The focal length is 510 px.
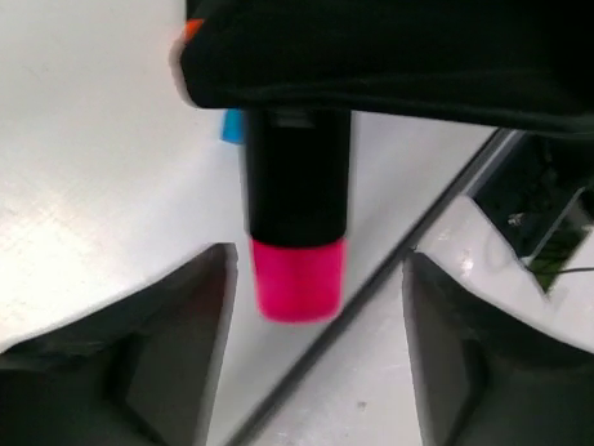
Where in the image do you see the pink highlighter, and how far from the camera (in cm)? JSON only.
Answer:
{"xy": [295, 200], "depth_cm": 12.7}

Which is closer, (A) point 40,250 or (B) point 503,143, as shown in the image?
(A) point 40,250

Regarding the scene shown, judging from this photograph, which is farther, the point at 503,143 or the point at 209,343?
the point at 503,143

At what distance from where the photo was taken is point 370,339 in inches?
14.06

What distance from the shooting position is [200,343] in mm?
122

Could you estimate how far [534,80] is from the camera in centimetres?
8.4

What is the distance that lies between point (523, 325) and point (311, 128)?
0.204 feet

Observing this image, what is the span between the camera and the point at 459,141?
38.8 centimetres

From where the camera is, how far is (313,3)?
0.088 metres

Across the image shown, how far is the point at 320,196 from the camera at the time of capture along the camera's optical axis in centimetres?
12.6

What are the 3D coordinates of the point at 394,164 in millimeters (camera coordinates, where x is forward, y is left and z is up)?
(370, -73, 44)

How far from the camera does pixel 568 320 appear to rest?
424 millimetres

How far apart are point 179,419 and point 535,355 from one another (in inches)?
2.87

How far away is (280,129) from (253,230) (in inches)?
1.22

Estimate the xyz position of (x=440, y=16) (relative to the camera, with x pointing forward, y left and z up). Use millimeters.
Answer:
(85, -25, 36)

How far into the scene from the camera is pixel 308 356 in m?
0.349

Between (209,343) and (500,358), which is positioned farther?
(209,343)

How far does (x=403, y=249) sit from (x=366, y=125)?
95 millimetres
